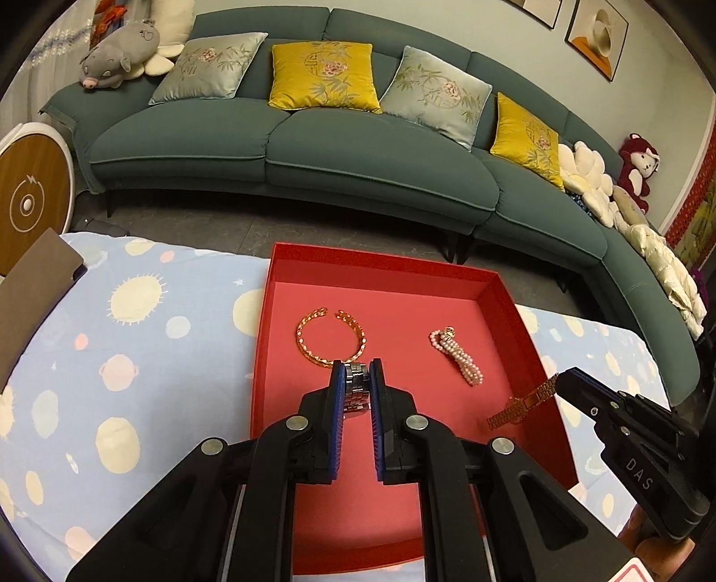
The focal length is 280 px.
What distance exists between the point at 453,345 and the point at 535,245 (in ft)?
2.77

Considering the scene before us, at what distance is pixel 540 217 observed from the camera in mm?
772

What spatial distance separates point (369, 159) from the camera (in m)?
0.67

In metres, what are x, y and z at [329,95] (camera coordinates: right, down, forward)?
(-0.106, -0.726, 0.782)

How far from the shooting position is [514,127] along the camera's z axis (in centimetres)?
90.7

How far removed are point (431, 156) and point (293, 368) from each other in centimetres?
74.6

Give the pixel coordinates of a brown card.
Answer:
(31,286)

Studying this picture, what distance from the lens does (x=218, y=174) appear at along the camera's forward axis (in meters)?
0.65

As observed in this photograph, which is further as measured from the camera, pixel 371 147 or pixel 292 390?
pixel 371 147

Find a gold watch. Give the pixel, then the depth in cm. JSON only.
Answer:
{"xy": [521, 405], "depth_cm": 17.7}

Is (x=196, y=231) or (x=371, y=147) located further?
(x=196, y=231)

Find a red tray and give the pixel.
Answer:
(277, 291)

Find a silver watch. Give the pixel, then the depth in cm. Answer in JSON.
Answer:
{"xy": [356, 389], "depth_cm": 11.6}

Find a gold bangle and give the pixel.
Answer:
(330, 336)

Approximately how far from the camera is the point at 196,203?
0.92 m

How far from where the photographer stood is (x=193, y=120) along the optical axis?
1.938 ft

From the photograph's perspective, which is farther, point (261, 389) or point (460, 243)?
point (460, 243)

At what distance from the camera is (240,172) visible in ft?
2.15

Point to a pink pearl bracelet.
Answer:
(458, 353)

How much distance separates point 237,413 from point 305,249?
0.15 metres

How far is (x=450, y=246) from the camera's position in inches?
38.96

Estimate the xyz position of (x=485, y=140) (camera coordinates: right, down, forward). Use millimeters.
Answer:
(561, -717, 997)

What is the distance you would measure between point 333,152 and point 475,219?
481 millimetres
